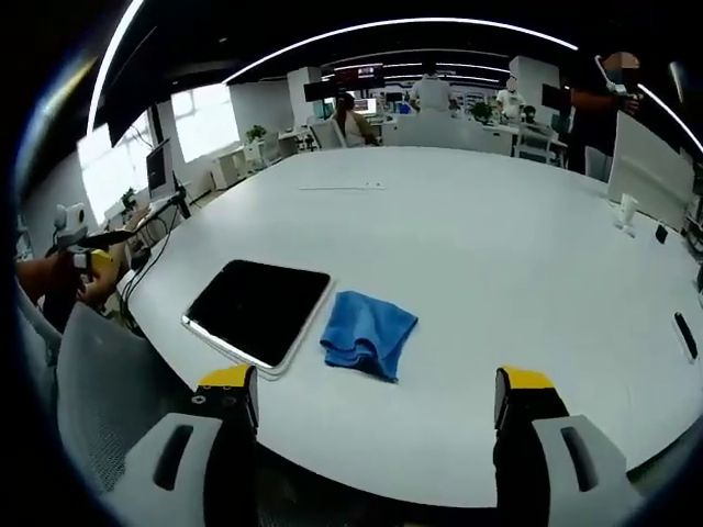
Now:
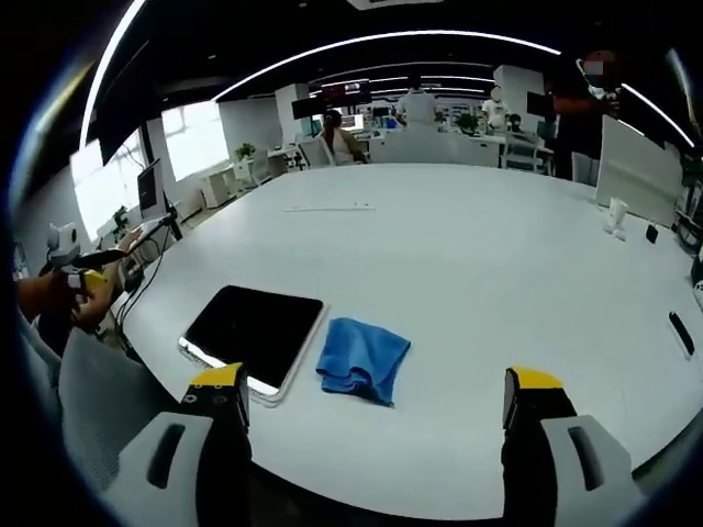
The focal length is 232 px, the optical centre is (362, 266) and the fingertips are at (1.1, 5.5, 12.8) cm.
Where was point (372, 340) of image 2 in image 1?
[379, 313]
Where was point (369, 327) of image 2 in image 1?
[376, 301]
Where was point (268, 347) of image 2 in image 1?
[272, 321]
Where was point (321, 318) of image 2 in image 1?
[328, 292]
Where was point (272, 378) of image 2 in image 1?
[276, 351]
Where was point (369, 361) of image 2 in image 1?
[375, 333]
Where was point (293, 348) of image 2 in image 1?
[298, 321]
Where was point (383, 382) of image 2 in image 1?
[389, 356]
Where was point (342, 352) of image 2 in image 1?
[347, 325]
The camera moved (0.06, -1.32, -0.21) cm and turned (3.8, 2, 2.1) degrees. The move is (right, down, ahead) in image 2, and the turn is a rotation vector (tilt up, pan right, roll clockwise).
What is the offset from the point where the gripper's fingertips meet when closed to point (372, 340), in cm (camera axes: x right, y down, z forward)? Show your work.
Match in image 1: (379, 313)
Lens distortion: too large to triangulate
Depth ≈ 24.7 cm
Right of the camera ≈ 1.1 cm
Down from the camera ≈ 8.2 cm
Offset = (right, down, depth) - fingertips = (1.1, 8.2, 24.7) - (1.1, 5.5, 12.8) = (0.0, 2.7, 11.9) cm
If I closed now, would that point be between the fingertips? no
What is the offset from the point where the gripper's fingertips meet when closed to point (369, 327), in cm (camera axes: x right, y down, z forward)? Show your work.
Match in image 1: (376, 301)
Lens distortion: too large to triangulate
Depth ≈ 26.3 cm
Right of the camera ≈ 0.8 cm
Down from the camera ≈ 7.2 cm
Offset = (right, down, depth) - fingertips = (0.8, 7.2, 26.3) - (1.1, 5.5, 12.8) = (-0.3, 1.7, 13.5) cm
If I closed now, would that point be between the fingertips? no
